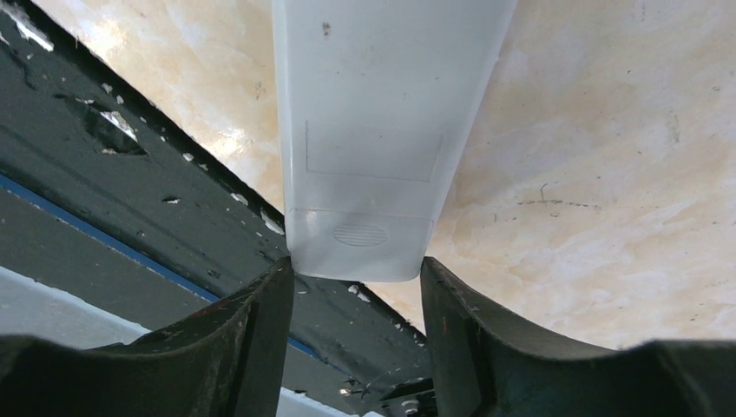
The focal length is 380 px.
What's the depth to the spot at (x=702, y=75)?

0.109 metres

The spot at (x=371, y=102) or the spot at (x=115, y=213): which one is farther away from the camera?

The spot at (x=115, y=213)

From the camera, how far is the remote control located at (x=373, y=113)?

0.097 metres

